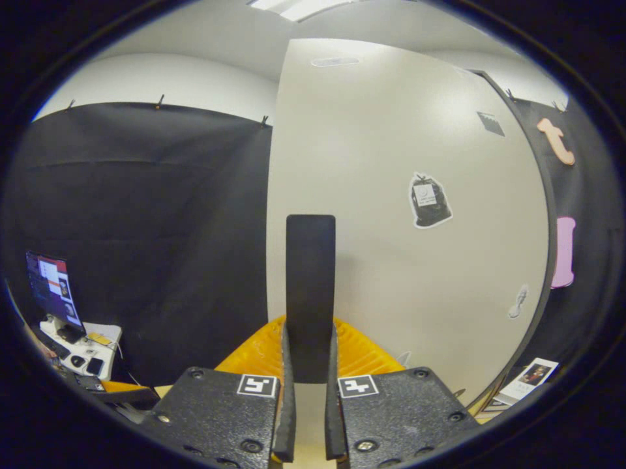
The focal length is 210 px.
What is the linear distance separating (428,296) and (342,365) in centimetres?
10.8

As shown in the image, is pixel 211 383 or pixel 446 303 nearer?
pixel 211 383

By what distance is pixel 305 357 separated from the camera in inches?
4.44

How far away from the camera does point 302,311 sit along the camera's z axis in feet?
0.387

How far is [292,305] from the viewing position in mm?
119

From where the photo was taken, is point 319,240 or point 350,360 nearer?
point 350,360

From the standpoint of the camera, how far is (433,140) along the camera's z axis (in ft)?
0.508

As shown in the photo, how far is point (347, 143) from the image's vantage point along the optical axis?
17.8 cm

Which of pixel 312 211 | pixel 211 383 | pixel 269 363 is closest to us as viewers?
pixel 211 383

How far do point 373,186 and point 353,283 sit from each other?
93 mm

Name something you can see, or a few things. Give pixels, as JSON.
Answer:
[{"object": "lit monitor", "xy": [49, 286]}, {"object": "cluttered side desk", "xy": [86, 355]}]

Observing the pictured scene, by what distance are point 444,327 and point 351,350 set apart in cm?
11.3

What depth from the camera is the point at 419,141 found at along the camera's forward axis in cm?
15.9

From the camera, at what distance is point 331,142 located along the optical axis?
182 millimetres

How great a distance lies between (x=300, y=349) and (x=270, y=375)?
4.5cm

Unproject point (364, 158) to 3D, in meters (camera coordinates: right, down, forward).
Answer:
(0.046, -0.077, 0.172)

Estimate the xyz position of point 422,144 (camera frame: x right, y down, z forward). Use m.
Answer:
(0.101, -0.095, 0.158)

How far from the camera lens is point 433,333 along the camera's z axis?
0.145 m
